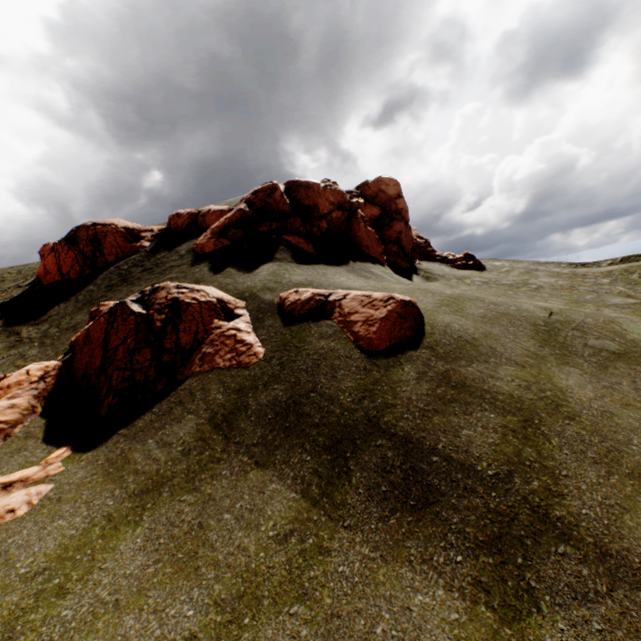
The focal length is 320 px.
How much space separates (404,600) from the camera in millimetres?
4793

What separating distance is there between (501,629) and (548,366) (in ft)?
23.1

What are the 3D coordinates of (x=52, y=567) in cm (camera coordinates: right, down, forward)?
(-467, 430, 559)

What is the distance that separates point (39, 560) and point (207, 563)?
3074 mm

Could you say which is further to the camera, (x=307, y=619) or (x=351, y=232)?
(x=351, y=232)

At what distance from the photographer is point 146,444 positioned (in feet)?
26.3

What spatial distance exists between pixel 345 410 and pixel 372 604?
361 cm

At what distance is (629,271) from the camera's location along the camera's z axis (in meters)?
37.2

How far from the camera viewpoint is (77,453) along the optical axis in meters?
8.20

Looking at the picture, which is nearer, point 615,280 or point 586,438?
point 586,438

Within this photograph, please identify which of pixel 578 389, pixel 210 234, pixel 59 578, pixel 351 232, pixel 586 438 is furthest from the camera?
pixel 351 232

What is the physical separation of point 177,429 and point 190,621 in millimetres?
4236

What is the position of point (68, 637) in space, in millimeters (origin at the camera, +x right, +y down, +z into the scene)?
(-3644, 4586, 4637)

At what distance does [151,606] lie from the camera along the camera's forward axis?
499cm

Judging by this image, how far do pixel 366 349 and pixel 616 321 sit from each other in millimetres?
10984

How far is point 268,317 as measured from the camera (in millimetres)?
11414

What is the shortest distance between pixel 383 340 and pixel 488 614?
6.04 meters

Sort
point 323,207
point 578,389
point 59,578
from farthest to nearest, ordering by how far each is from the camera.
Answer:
point 323,207 > point 578,389 > point 59,578

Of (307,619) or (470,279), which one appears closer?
(307,619)

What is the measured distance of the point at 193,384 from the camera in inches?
375

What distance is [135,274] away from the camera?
17500 mm

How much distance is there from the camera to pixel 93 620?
4832 millimetres

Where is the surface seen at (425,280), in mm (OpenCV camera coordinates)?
(7725, -2920, 23656)
